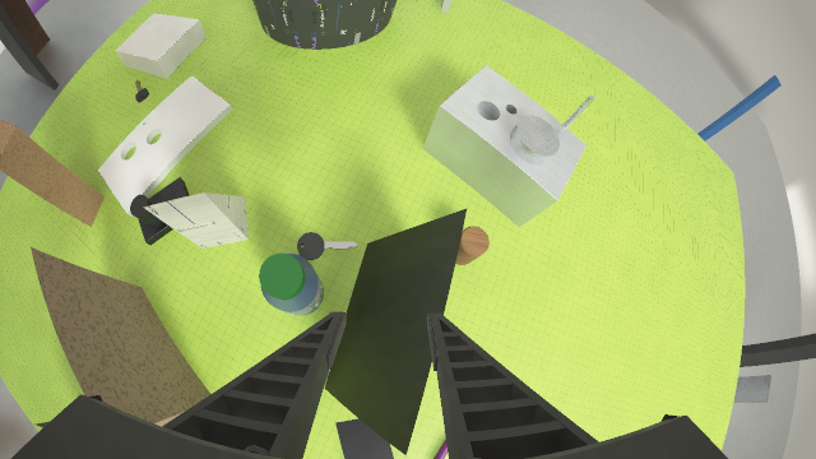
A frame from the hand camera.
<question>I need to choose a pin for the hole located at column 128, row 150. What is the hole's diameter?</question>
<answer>2.5 centimetres.</answer>
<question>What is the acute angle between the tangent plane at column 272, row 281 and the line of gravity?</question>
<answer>90 deg.</answer>
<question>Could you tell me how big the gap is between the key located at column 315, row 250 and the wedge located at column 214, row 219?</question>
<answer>5.0 centimetres.</answer>
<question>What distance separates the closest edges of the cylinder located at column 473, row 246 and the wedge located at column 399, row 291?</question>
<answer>2.8 centimetres.</answer>
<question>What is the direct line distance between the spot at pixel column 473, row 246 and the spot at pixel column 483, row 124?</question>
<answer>11.2 centimetres.</answer>
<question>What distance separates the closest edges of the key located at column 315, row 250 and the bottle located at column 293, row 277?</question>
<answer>1.0 centimetres.</answer>
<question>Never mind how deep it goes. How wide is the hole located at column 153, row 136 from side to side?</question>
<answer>2.2 centimetres.</answer>
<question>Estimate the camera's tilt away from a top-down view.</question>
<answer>21 deg.</answer>
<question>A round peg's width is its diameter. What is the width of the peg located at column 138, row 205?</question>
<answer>2.2 centimetres.</answer>
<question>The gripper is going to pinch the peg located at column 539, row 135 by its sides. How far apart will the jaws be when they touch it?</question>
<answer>4.5 centimetres.</answer>
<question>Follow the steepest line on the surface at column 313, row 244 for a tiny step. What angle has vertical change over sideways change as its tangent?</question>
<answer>0 deg.</answer>
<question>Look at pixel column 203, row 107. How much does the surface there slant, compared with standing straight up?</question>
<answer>90 deg.</answer>
